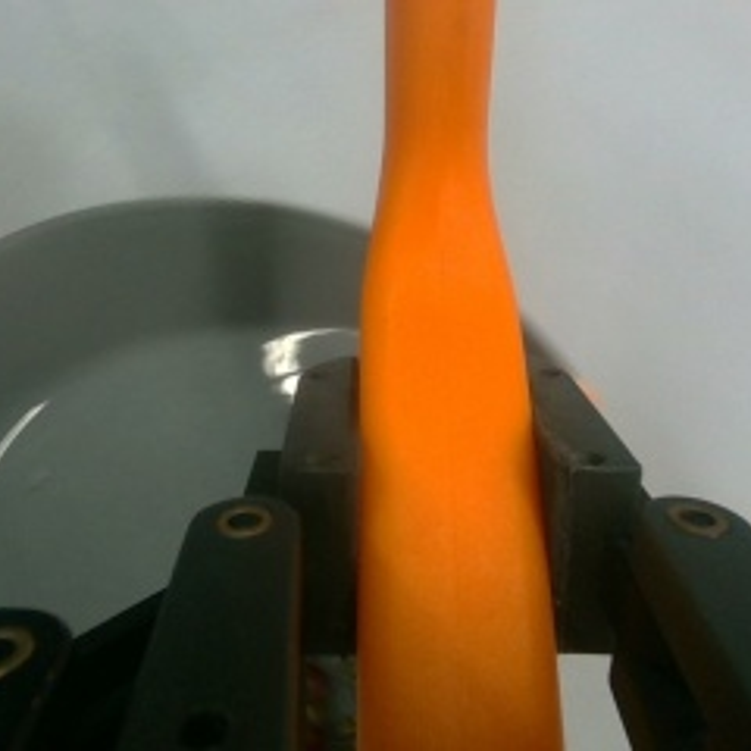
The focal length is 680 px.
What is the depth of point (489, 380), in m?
0.090
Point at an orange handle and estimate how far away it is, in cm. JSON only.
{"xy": [458, 668], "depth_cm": 7.2}
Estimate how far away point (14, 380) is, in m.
0.190
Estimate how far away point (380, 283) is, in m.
0.102
